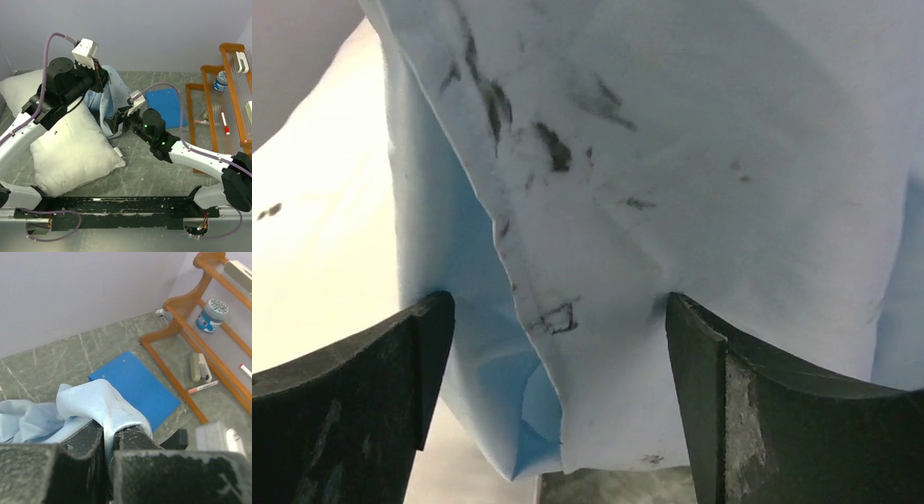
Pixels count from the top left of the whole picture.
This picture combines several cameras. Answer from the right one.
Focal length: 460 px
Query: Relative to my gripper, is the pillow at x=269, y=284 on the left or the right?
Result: Left
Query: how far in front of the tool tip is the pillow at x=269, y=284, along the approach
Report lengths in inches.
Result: About 2.9 inches
